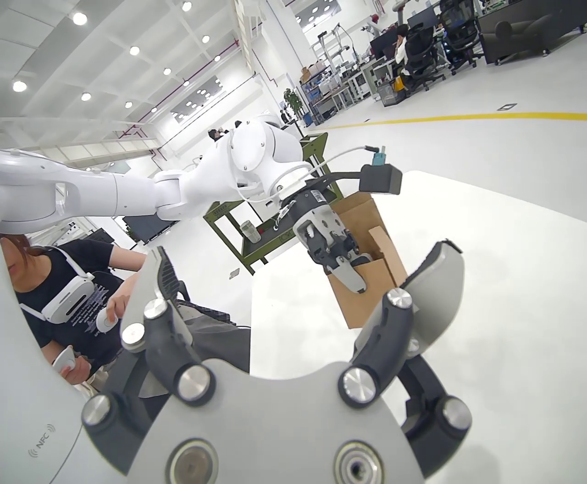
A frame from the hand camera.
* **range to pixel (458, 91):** 2.510 m
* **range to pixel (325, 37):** 5.046 m
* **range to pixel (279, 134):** 0.317 m
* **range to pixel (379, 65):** 3.876 m
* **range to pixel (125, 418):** 0.061 m
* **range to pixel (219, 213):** 1.108 m
